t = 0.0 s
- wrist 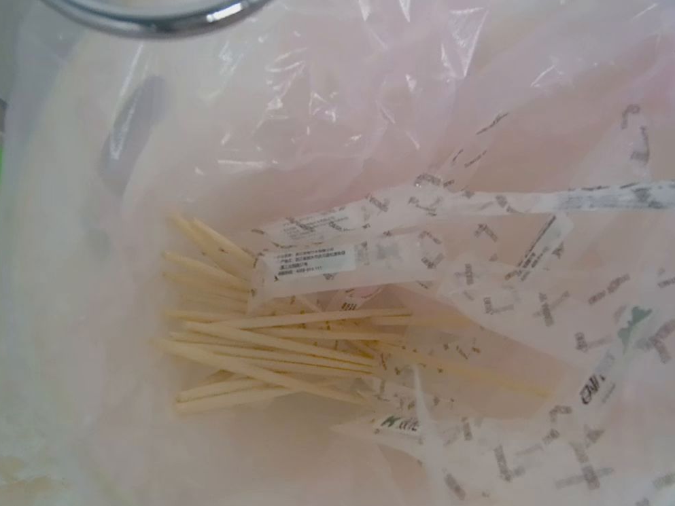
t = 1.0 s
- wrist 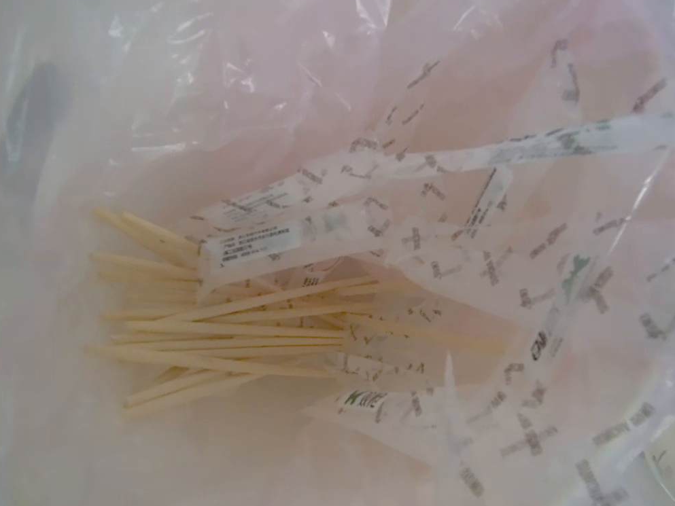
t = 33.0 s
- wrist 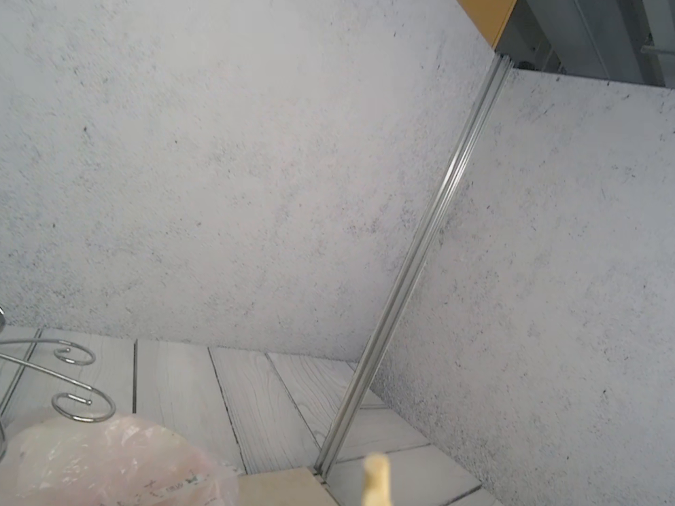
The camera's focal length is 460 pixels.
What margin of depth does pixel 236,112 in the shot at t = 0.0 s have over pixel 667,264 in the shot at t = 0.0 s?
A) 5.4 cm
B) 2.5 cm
A
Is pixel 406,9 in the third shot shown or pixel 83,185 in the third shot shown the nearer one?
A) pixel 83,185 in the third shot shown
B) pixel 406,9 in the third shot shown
A
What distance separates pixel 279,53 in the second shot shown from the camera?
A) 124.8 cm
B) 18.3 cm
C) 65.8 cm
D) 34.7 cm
B
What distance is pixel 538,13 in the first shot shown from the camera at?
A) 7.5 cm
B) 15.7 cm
B
